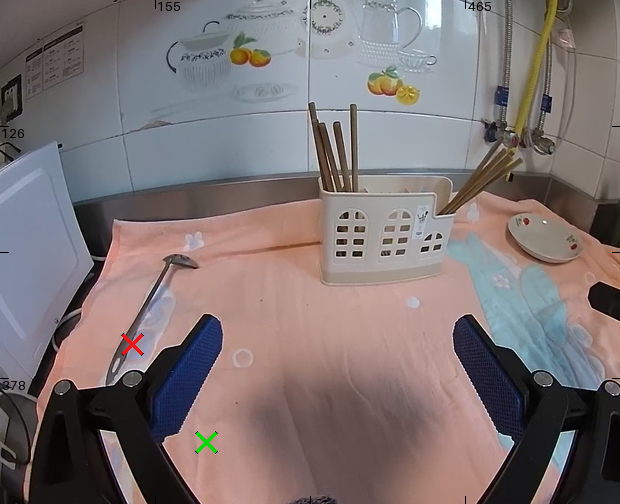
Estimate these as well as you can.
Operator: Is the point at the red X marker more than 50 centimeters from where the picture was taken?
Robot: nope
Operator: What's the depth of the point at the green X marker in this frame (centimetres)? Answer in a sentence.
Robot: Along the camera's viewing axis, the point at the green X marker is 21.7 centimeters out.
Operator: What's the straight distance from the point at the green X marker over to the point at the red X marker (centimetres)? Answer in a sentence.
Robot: Between the point at the green X marker and the point at the red X marker, the distance is 16.1 centimeters.
